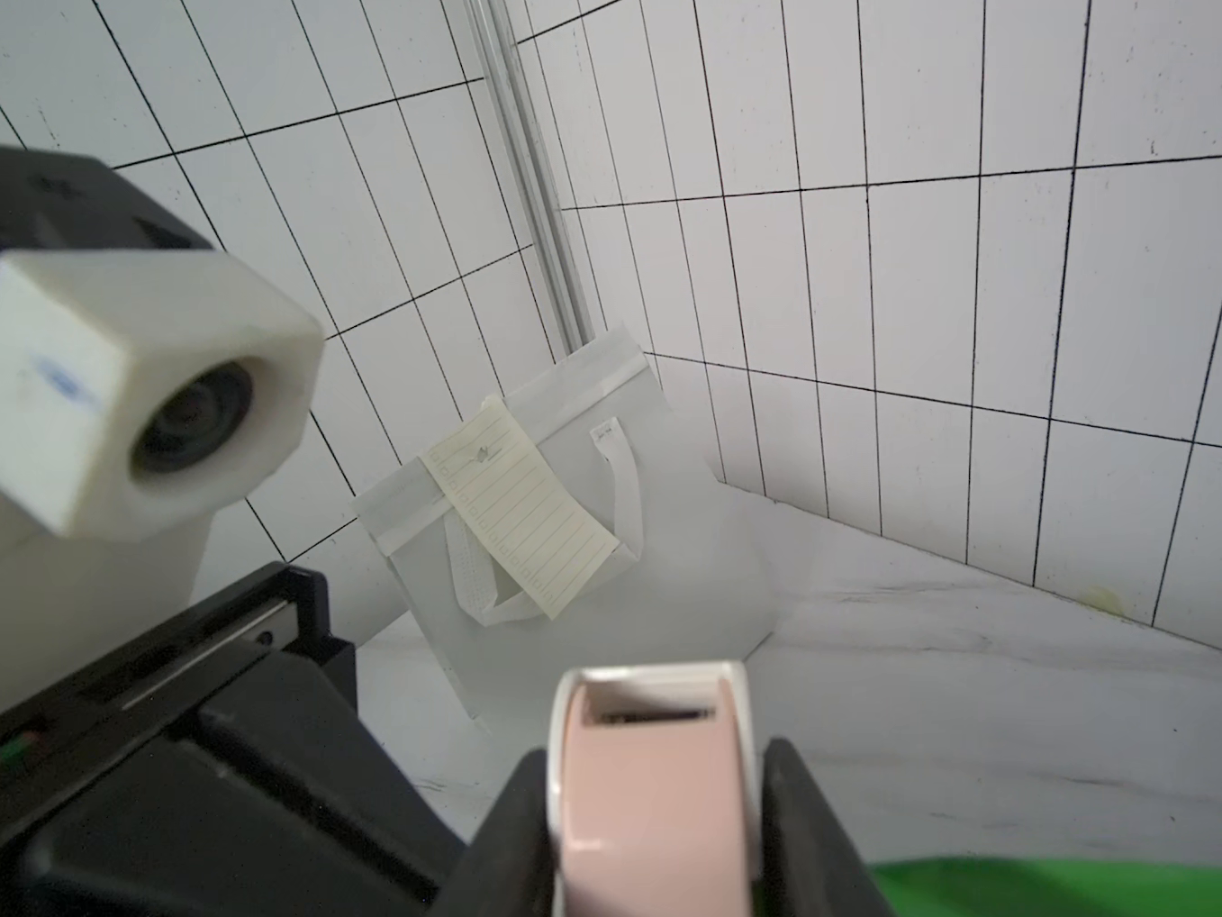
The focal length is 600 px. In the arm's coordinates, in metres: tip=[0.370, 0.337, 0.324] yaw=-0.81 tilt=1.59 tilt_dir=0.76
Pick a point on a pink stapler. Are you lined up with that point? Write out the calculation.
Pink stapler: pixel (653, 791)
Going straight down, the gripper lands at: (657, 778)
Error right in the image ≈ 0.002 m
Error up in the image ≈ -0.011 m
Image right, in the arm's axes = (cos(yaw), sin(yaw)) = (cos(-0.81), sin(-0.81)) = (0.689, -0.724)
Image up, in the arm's axes = (-sin(yaw), cos(yaw)) = (0.724, 0.689)
Move = error right · image right + error up · image up = 0.002 · (0.689, -0.724) + (-0.011) · (0.724, 0.689) = (-0.007, -0.009) m
Goal = tip + move = (0.370, 0.337) + (-0.007, -0.009) = (0.363, 0.328) m
Distance to move = √((-0.007)² + (-0.009)²) = 0.011 m
Lined up (within 0.02 m)? 0.011 < 0.02, so yes
